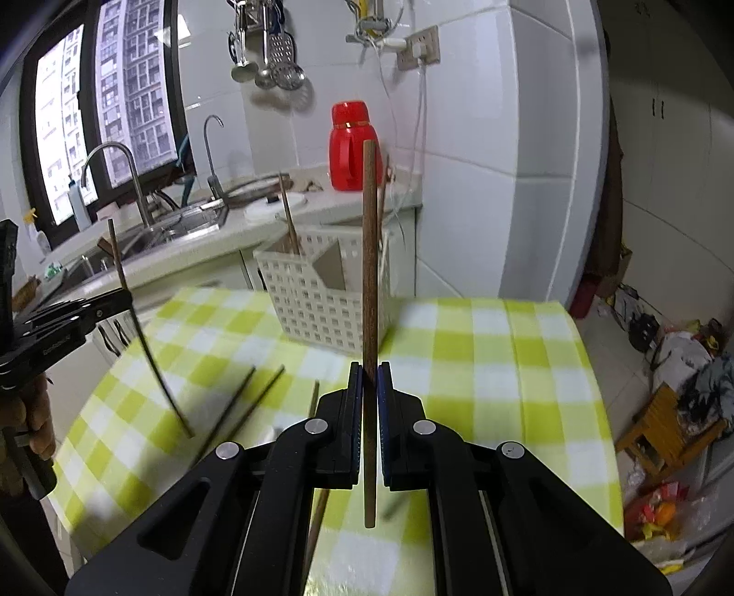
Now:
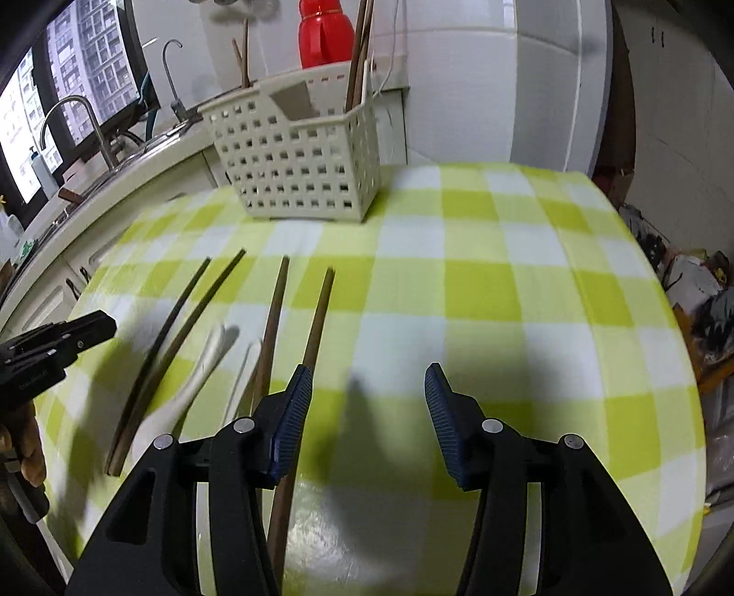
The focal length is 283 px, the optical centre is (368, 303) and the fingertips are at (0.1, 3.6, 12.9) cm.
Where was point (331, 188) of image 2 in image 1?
[353, 336]
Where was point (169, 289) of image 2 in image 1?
[220, 384]
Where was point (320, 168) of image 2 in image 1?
[346, 323]
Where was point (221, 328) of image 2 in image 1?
[272, 427]
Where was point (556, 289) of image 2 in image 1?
[505, 420]
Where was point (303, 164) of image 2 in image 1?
[334, 318]
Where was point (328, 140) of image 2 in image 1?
[354, 309]
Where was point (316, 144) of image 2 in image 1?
[345, 308]
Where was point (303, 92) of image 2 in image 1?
[337, 254]
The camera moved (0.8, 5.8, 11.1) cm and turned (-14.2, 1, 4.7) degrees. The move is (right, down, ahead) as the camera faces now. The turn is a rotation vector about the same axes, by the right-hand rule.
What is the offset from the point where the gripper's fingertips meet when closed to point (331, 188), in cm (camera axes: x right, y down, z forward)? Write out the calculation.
In image 1: (353, 336)
Lens distortion: too large to triangulate
Estimated depth ≈ 23.3 cm
Right of the camera ≈ -3.3 cm
Down from the camera ≈ -10.1 cm
From the fingertips = (right, down, depth) − fingertips = (-3.3, -10.1, 23.3) − (0.1, 3.6, 12.9) = (-3.4, -13.7, 10.4) cm
Between the fingers? no
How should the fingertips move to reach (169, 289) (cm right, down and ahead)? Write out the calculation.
In image 1: (220, 384)
Lens distortion: too large to triangulate
Estimated depth ≈ 24.9 cm
Right of the camera ≈ -21.4 cm
Down from the camera ≈ -1.5 cm
From the fingertips = (right, down, depth) − fingertips = (-21.4, -1.5, 24.9) − (0.1, 3.6, 12.9) = (-21.5, -5.1, 12.0) cm
Between the fingers? no
